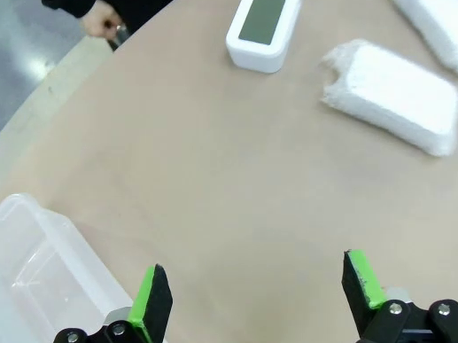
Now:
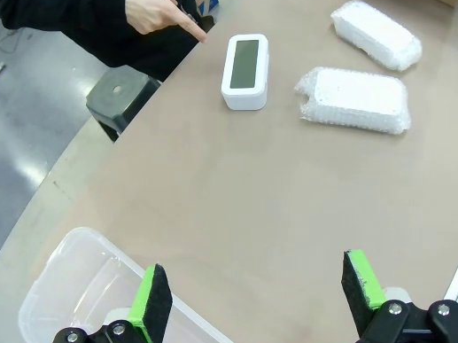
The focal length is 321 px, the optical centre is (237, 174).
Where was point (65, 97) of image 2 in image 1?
out of view
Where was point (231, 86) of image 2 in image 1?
[241, 36]
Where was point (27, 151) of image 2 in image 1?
[28, 51]
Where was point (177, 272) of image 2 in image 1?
[128, 257]
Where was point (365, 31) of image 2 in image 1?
[430, 10]
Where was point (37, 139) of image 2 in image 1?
[40, 40]
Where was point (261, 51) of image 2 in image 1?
[291, 0]
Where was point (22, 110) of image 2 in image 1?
[31, 7]
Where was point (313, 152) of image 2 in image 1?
[325, 149]
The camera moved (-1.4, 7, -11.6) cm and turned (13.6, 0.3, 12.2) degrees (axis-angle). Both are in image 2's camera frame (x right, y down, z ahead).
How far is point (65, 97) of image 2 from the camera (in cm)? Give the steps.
Same point in image 1: out of view, so can't triangulate
Depth: about 189.3 cm
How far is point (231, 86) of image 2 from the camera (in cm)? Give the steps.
Same point in image 1: (241, 36)
Lens distortion: too large to triangulate
Depth: about 50.3 cm
